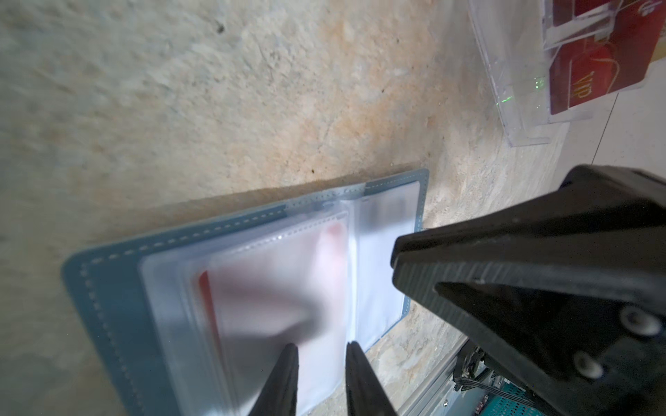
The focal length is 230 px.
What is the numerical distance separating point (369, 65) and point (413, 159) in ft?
0.200

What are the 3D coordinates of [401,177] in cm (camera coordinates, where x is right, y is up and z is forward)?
(4.5, 2.3, 12.8)

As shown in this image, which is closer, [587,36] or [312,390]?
[312,390]

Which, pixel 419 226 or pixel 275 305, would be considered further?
pixel 419 226

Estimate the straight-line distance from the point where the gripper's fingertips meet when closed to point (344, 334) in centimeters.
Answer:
3.2

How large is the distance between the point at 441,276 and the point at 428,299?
0.040ft

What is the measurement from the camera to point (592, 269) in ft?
0.199

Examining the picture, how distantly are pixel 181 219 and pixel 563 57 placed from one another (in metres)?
0.269

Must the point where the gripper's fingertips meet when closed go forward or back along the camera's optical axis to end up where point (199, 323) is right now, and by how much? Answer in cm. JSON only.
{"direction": "back", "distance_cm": 2.2}

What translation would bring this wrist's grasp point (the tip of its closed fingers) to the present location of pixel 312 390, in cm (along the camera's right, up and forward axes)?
(-0.3, -2.7, 2.1)

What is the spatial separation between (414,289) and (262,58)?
0.092 m

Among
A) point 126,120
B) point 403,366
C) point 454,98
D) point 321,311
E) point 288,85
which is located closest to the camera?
point 126,120

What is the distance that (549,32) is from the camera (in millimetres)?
161

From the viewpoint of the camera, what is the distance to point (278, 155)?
8.4cm

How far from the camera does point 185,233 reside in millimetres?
67

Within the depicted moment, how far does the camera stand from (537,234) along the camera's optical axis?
0.084 m

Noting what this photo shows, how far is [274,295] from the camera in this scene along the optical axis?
0.284ft

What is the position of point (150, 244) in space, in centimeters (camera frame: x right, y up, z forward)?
(-4.5, -0.6, 6.2)

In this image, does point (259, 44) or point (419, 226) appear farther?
point (419, 226)

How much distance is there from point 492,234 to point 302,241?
0.071 m

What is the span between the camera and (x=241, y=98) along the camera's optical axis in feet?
0.234

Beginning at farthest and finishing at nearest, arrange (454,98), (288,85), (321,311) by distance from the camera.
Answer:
(454,98)
(321,311)
(288,85)

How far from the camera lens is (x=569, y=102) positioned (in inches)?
8.13

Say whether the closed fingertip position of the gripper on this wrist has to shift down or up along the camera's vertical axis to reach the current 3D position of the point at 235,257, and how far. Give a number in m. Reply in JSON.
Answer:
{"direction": "up", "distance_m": 0.040}

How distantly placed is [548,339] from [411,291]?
0.050 meters

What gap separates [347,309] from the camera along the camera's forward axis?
120mm

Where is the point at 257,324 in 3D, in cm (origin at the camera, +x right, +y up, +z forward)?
(-2.3, -3.5, 8.4)
